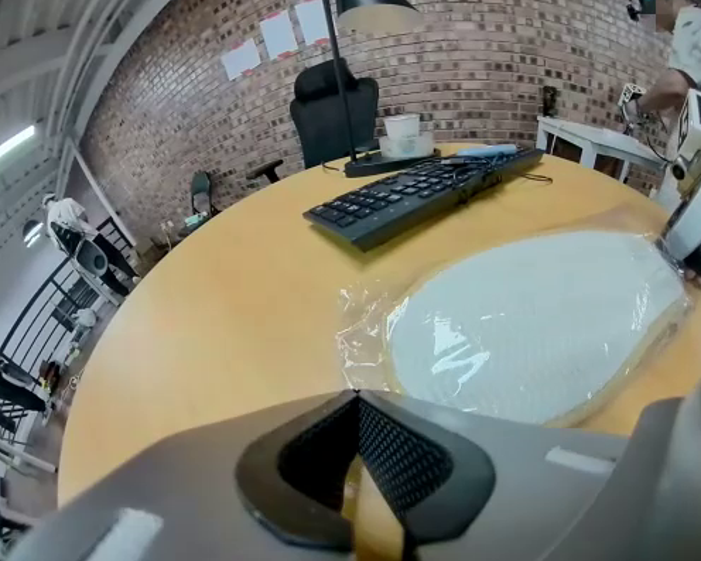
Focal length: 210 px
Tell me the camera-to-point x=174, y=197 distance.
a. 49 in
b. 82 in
b. 82 in
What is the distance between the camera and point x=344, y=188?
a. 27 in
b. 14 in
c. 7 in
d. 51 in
b. 14 in
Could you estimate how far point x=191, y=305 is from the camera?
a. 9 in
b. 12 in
a. 9 in
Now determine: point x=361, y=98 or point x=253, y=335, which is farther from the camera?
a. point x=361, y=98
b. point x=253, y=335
a. point x=361, y=98
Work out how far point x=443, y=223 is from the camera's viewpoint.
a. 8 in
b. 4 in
a. 8 in
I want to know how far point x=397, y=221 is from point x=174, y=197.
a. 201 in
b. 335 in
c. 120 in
c. 120 in
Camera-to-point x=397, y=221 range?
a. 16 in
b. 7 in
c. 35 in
b. 7 in
